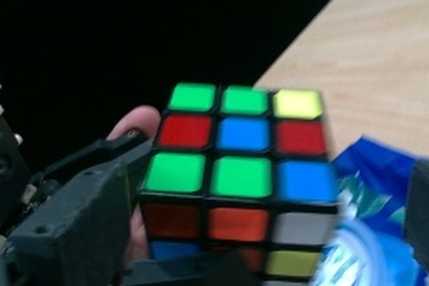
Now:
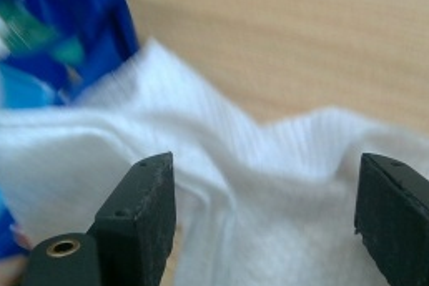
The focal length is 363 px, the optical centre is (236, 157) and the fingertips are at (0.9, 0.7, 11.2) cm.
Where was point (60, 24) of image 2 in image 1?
[393, 195]
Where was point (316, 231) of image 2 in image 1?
out of view
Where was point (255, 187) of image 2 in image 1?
out of view
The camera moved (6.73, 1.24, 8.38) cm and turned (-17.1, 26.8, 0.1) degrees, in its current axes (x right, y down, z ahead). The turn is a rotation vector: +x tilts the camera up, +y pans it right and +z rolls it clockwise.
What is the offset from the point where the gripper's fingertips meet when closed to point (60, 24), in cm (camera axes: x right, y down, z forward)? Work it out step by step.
Same point in image 1: (393, 195)
Lens distortion: small
With the camera's turn undone = (393, 195) rotated by (17.1, -26.8, -0.1) degrees = (214, 85)
Disparity in x = 214 - 60 = 154 px
Pixels from centre = 214 - 236 = -22 px
Depth = (focal length * move right - pixels from centre * move ahead) / disparity = (363 * 6.73 - (-22) * 8.38) / 154 = (2442.99 - (-184.36)) / 154 = 2627.35 / 154 = 17.1 cm
Right of the camera = (x - centre x) * depth / focal length = (60 - 236) * 17.1 / 363 = -8.3 cm
Down from the camera = (y - centre y) * depth / focal length = (24 - 157) * 17.1 / 363 = -6.3 cm
Offset = (right, down, depth) - fingertips = (-8.3, -6.3, 17.1) - (0.9, 0.7, 11.2) = (-9.2, -7.0, 5.9) cm
Between the fingers? no
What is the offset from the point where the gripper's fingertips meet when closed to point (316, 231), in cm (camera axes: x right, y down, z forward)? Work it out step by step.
Same point in image 1: out of view, so can't triangulate
Estimated depth ≈ 10.3 cm
Right of the camera = (x - centre x) * depth / focal length = (316 - 236) * 10.3 / 363 = 2.3 cm
Down from the camera = (y - centre y) * depth / focal length = (231 - 157) * 10.3 / 363 = 2.1 cm
Offset = (right, down, depth) - fingertips = (2.3, 2.1, 10.3) - (0.9, 0.7, 11.2) = (1.4, 1.4, -0.9) cm
Between the fingers? maybe
